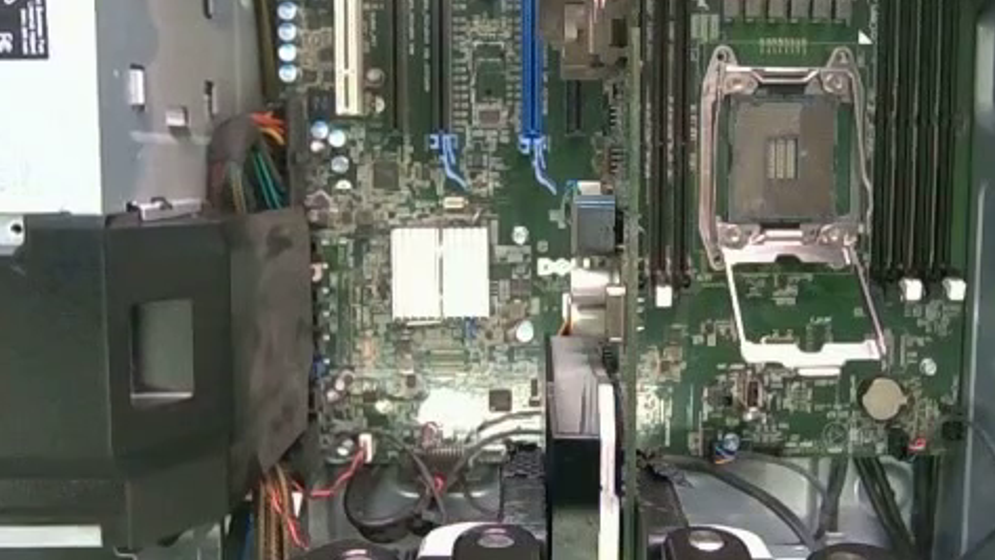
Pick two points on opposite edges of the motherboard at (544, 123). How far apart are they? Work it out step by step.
Physical size ≈ 31.1 cm
Opposite edges: (294, 123), (968, 123)
Size in pixels = 968 - 294 = 674 px
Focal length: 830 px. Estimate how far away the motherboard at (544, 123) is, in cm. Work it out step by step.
Depth = focal length * physical size / size in pixels = 830 * 31.1 / 674 = 38.3 cm
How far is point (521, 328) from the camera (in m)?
0.381
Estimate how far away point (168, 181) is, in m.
0.278
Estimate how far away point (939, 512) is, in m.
0.410
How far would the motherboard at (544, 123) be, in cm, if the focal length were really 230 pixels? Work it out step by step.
Depth = focal length * physical size / size in pixels = 230 * 31.1 / 674 = 10.6 cm
